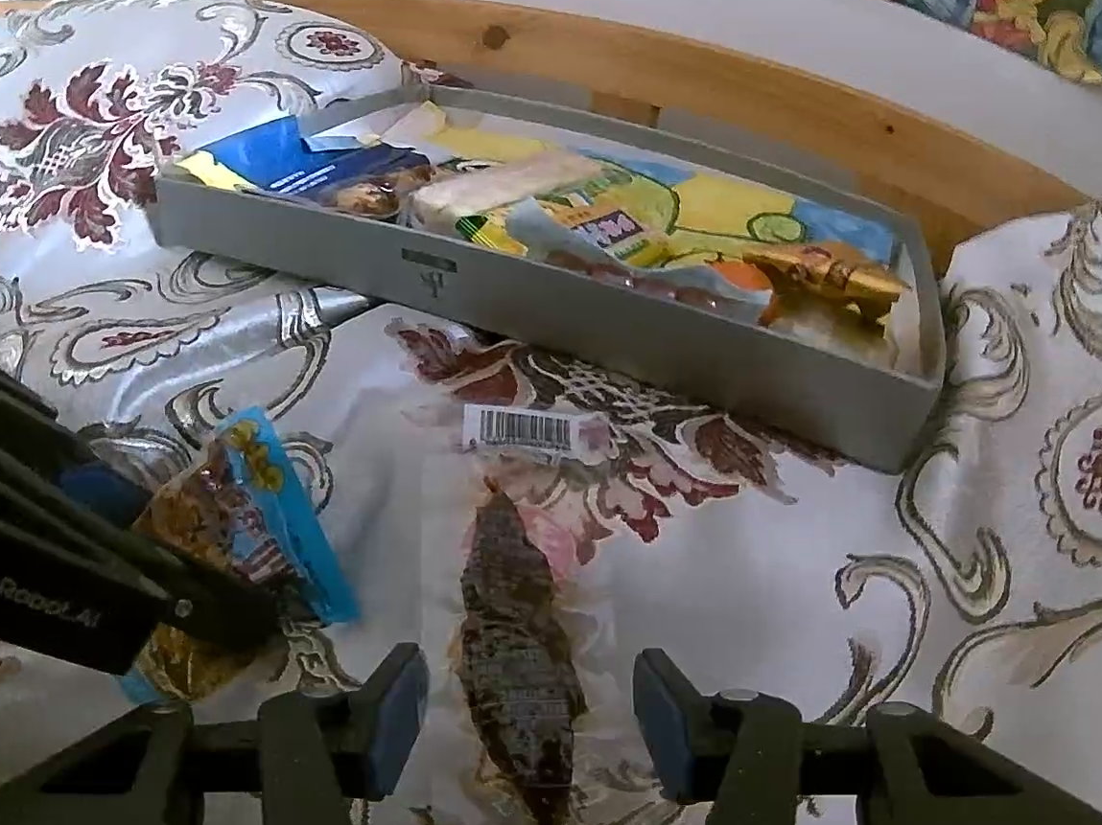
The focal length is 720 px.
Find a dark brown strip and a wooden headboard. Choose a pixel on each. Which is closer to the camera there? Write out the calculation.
Dark brown strip: pixel (518, 637), depth ≈ 14.6 cm
Wooden headboard: pixel (715, 81), depth ≈ 40.7 cm
Compare the depths: 14.6 < 40.7
Closer: dark brown strip
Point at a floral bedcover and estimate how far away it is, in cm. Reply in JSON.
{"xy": [1098, 455], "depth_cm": 18.6}
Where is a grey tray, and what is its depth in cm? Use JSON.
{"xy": [551, 311], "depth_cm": 24.3}
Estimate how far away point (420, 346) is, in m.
0.257
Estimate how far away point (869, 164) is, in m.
0.387
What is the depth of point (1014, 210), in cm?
35.4
